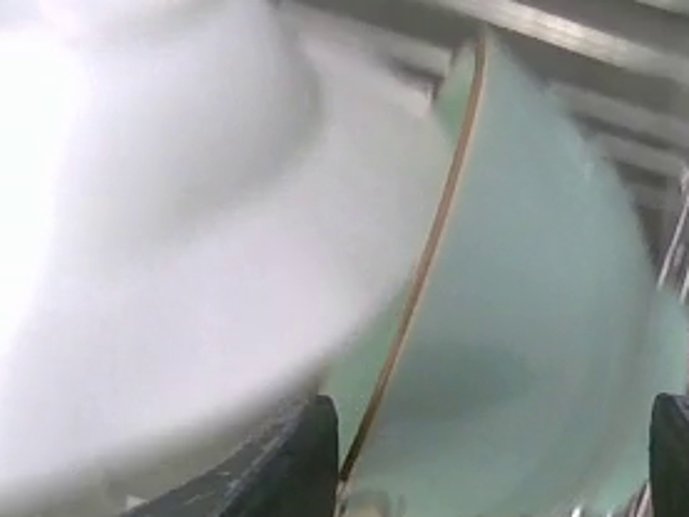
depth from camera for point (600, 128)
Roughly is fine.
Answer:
Approximately 0.28 m.
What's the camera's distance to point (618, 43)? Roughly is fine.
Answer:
Approximately 0.28 m.
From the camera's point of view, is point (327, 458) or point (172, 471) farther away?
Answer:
Point (172, 471).
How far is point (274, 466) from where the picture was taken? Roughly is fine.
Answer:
Approximately 0.11 m.
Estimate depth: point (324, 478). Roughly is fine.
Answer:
Approximately 0.14 m.
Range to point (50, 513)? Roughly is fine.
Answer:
Approximately 0.32 m.
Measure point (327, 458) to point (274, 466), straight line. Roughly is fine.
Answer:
Approximately 0.02 m.
